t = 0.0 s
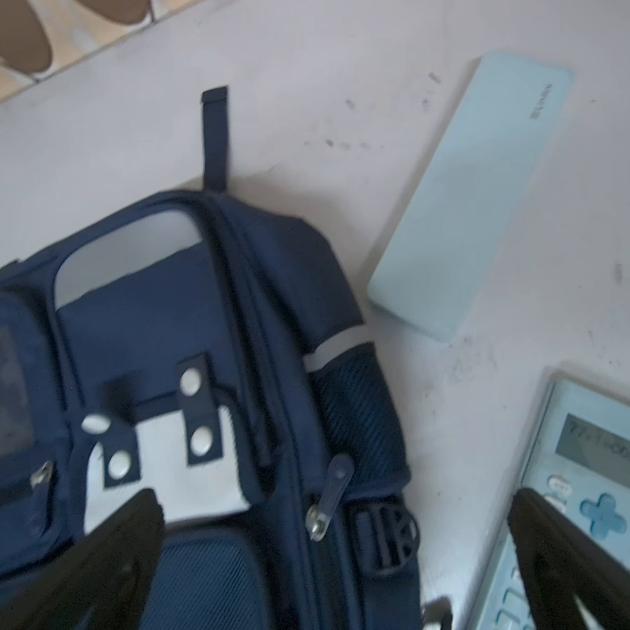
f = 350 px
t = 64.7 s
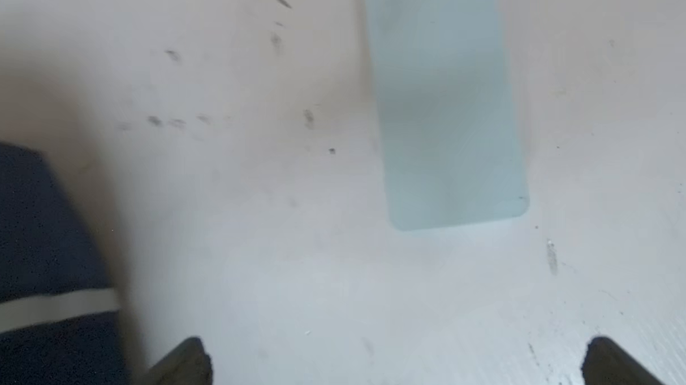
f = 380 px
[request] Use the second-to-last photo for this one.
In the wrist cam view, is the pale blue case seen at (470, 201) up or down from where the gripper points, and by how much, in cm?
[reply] Shift 3.8 cm up to line up.
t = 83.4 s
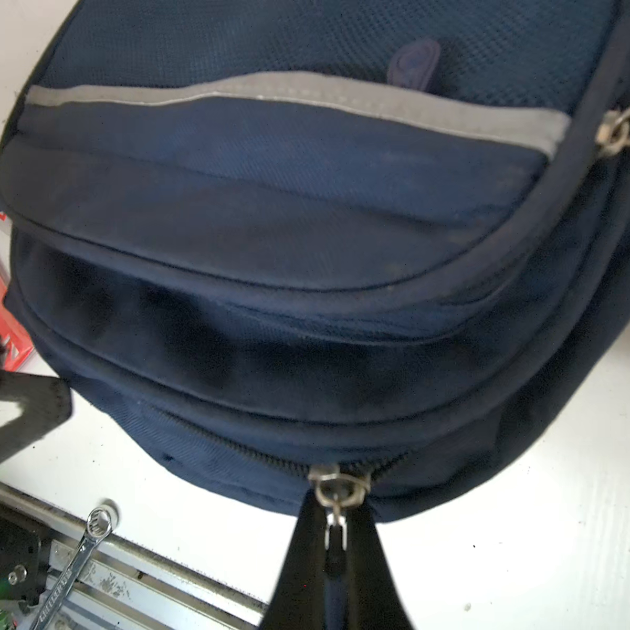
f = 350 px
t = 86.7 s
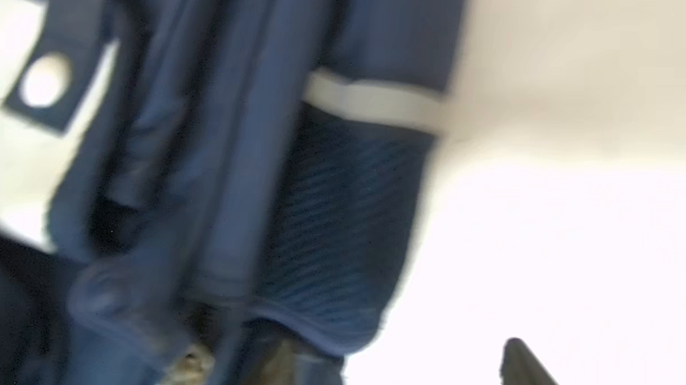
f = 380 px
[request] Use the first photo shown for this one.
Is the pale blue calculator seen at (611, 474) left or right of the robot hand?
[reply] Right!
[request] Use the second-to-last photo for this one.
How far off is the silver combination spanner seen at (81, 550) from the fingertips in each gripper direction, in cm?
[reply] 20.8 cm left, 21.2 cm down and 11.5 cm forward to get there.
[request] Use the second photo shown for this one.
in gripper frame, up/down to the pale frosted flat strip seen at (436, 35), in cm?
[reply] 4.4 cm up relative to the gripper axis.
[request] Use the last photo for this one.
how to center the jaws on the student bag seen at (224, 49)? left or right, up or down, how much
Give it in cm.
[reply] Move the gripper 5.0 cm left and 6.0 cm up.
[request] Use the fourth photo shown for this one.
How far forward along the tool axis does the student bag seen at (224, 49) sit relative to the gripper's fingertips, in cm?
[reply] 5.2 cm in the pointing direction.
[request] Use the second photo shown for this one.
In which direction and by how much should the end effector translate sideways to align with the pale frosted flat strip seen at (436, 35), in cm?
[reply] It comes to 2.4 cm right.
